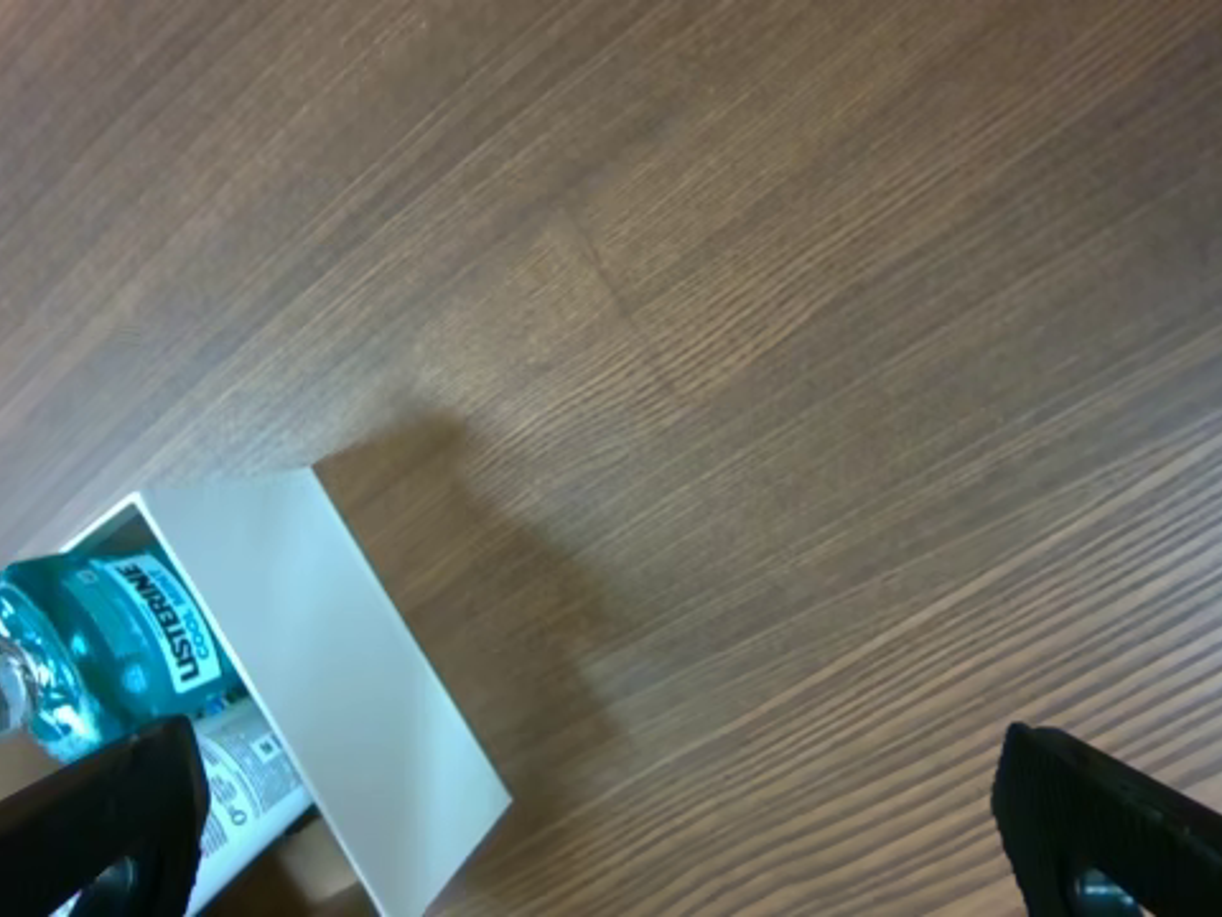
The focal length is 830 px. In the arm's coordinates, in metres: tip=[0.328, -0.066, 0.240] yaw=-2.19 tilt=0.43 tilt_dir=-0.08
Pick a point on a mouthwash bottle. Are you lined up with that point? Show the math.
Mouthwash bottle: pixel (95, 658)
Where the gripper would land: (766, 505)
Error right in the picture ≈ -0.211 m
Error up in the picture ≈ -0.043 m
Picture right, in the arm's axes = (cos(yaw), sin(yaw)) = (cos(-2.19), sin(-2.19)) = (-0.580, -0.814)
Picture up, in the arm's axes = (-sin(yaw), cos(yaw)) = (0.814, -0.580)
Move = error right · picture right + error up · picture up = -0.211 · (-0.580, -0.814) + (-0.043) · (0.814, -0.580) = (0.087, 0.197) m
Target = tip + move = (0.328, -0.066) + (0.087, 0.197) = (0.415, 0.131) m
Length of the move = √(0.087² + 0.197²) = 0.215 m
Lined up (within 0.02 m)? 0.215 ≥ 0.02, so no
